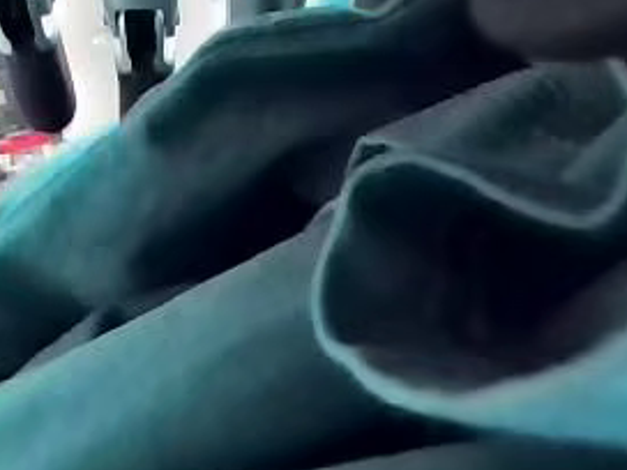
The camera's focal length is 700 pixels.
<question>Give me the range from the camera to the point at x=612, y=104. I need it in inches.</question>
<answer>It's about 3.1 inches away.</answer>
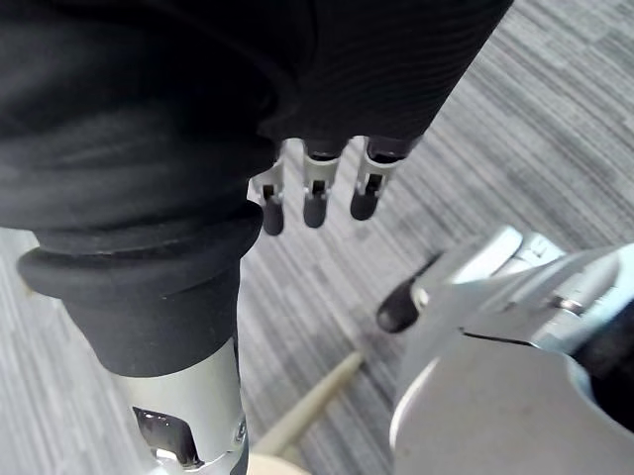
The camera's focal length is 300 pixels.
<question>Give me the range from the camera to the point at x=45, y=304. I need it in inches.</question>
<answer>It's about 33.5 inches away.</answer>
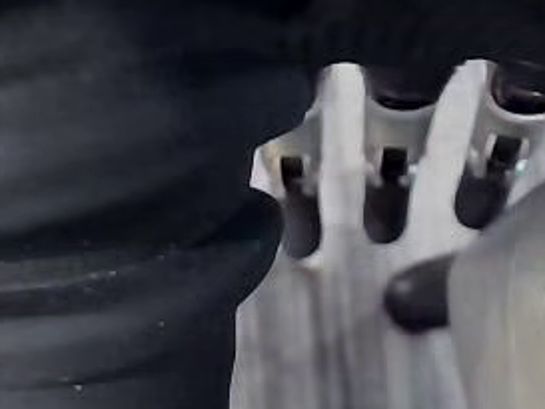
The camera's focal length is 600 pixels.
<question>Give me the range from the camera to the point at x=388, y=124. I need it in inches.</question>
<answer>It's about 6.5 inches away.</answer>
